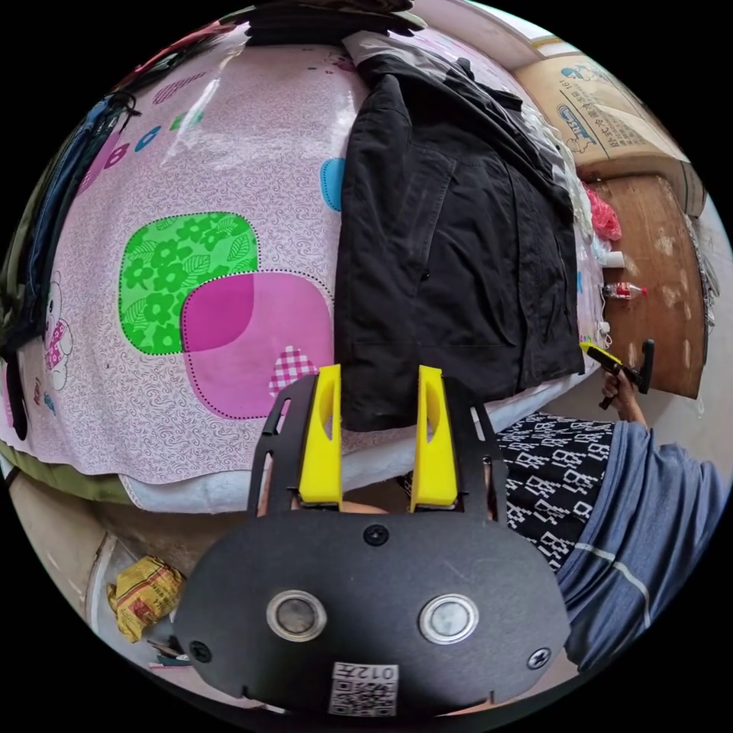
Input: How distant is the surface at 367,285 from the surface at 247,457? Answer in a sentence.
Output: That's roughly 18.8 centimeters.
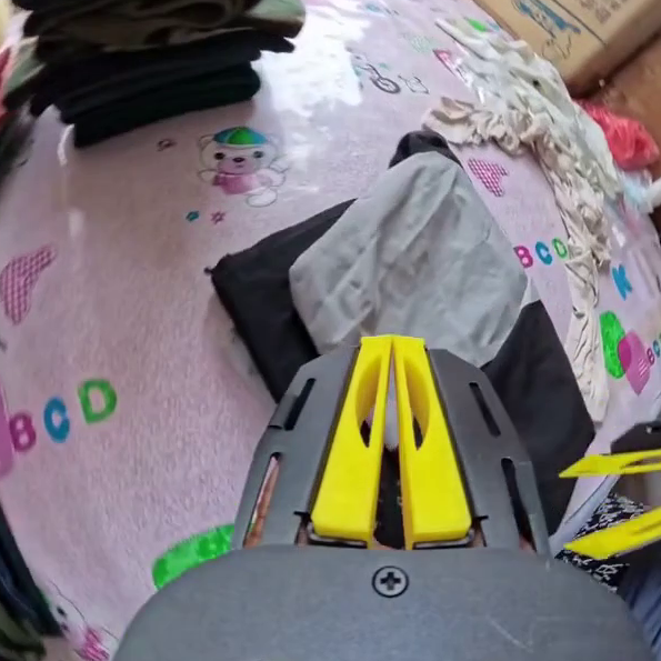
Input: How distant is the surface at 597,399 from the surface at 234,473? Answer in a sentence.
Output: That's roughly 51.3 centimeters.
